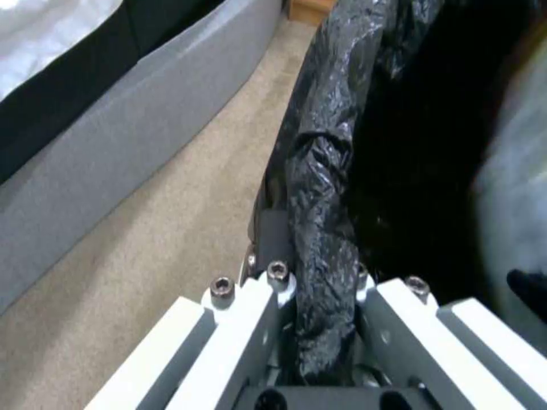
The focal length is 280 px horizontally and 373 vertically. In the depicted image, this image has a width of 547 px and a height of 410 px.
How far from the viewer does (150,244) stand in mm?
558

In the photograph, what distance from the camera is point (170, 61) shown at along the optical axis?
0.57 m

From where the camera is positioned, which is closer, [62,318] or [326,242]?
[326,242]

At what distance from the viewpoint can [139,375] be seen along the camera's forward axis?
0.209 ft

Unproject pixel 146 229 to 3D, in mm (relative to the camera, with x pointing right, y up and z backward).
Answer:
(-264, -41, -574)

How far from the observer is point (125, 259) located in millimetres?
538

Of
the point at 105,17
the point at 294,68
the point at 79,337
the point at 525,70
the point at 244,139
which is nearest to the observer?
the point at 525,70

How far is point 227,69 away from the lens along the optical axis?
729 mm

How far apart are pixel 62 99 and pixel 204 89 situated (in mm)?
320

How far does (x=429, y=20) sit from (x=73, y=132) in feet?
1.69

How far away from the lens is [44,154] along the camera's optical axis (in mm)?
423

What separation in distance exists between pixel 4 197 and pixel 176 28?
379mm

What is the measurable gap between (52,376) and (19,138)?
0.912ft

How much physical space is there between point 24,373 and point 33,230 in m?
0.17

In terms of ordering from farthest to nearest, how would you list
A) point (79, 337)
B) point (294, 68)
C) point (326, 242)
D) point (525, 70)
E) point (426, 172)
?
point (294, 68) > point (79, 337) > point (426, 172) > point (525, 70) > point (326, 242)

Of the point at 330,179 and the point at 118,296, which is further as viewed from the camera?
the point at 118,296

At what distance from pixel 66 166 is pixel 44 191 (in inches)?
1.70

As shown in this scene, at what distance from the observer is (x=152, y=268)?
0.53 meters

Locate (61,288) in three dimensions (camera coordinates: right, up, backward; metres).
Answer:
(-0.388, -0.117, -0.501)

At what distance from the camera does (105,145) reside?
511 mm

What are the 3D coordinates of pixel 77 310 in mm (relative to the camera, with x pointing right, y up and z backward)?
(-345, -142, -483)

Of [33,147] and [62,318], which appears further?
[62,318]

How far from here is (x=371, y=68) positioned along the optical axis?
119 millimetres
